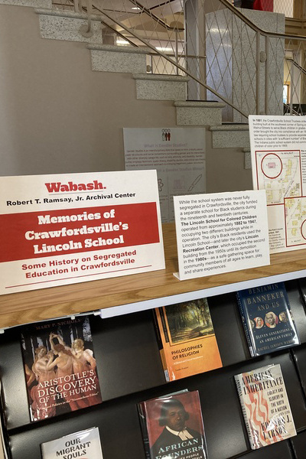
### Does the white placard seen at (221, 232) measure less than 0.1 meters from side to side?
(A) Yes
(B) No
B

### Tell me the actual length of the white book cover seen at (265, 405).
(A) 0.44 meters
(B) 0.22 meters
B

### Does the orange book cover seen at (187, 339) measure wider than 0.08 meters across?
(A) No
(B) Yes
B

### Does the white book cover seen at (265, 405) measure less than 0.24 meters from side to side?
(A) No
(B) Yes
B

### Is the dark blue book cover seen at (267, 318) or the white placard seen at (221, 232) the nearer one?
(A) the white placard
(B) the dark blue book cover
A

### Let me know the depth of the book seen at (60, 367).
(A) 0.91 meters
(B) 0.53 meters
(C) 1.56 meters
C

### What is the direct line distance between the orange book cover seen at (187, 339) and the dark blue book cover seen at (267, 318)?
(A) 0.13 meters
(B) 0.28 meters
B

